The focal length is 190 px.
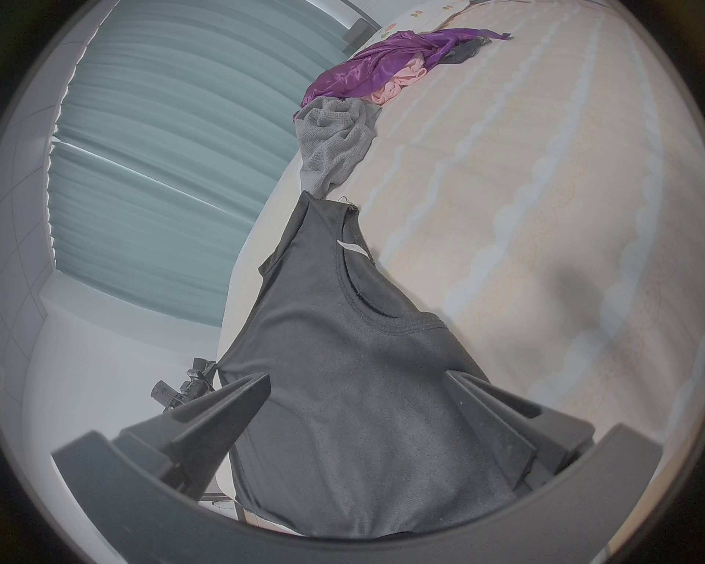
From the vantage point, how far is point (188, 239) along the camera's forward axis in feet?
4.578

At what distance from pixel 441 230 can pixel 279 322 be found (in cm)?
26.5

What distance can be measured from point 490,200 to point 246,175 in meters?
1.650

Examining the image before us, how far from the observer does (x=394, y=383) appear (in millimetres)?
117

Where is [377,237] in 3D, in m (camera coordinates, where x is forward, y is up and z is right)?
(0.188, 0.045, 0.026)

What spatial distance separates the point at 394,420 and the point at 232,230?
186.3 cm

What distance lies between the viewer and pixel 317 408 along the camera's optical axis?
0.169m

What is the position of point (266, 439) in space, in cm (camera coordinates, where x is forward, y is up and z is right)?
(22.5, -24.3, -13.3)

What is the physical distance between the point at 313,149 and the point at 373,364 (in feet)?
1.105

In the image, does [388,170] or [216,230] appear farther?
[216,230]

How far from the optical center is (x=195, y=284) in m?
1.730

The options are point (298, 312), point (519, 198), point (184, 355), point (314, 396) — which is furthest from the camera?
point (184, 355)

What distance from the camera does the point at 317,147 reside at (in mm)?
279

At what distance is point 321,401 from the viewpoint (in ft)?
0.549

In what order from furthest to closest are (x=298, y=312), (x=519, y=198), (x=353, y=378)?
(x=298, y=312), (x=353, y=378), (x=519, y=198)

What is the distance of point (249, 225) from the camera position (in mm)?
1524

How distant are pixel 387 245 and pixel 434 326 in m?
0.093

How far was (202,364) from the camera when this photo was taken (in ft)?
5.859

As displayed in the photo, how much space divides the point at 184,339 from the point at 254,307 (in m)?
2.431

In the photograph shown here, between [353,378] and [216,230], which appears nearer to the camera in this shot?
[353,378]

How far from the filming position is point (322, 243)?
255 mm

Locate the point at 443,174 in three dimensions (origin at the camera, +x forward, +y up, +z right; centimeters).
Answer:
(14.6, 9.6, 8.1)

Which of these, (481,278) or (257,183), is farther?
(257,183)
